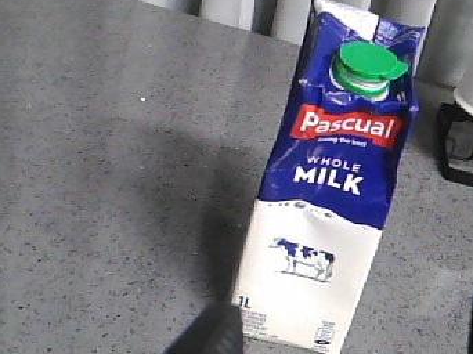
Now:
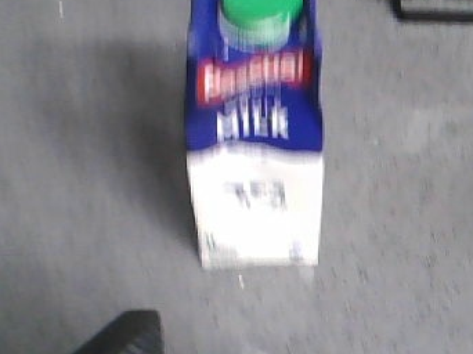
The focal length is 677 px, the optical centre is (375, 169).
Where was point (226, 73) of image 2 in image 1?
[322, 122]
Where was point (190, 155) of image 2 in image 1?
[259, 202]
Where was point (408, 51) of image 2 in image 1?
[449, 204]
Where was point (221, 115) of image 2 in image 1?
[302, 168]
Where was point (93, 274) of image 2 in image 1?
[112, 318]
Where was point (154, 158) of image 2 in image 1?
[197, 233]
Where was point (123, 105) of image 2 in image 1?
[179, 184]
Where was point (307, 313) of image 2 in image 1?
out of view
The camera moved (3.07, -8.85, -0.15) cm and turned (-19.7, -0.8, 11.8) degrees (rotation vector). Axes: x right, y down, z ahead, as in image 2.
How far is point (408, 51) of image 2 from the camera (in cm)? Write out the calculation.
In image 1: (449, 204)
Lens distortion: small
Without the rotation = (449, 204) rotated by (19.7, 0.8, -11.8) degrees = (443, -51)
Shift in y = -51 − 51 = -102 px
Pixels from centre = -51 − 169 = -220 px
Depth = (focal length × move down − pixels from centre × move ahead) ÷ shift = (677 × (-8.85) − (-220) × (-0.15)) ÷ (-102) = (-5991.45 − 33) ÷ (-102) = -6024.45 ÷ (-102) = 59.1 cm
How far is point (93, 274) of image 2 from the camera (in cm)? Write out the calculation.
In image 1: (112, 318)
Lens distortion: small
Without the rotation = (112, 318) rotated by (19.7, 0.8, -11.8) degrees = (141, 132)
Shift in y = 132 − 274 = -142 px
Pixels from centre = 132 − 169 = -37 px
Depth = (focal length × move down − pixels from centre × move ahead) ÷ shift = (677 × (-8.85) − (-37) × (-0.15)) ÷ (-142) = (-5991.45 − 5.55) ÷ (-142) = -5997 ÷ (-142) = 42.2 cm
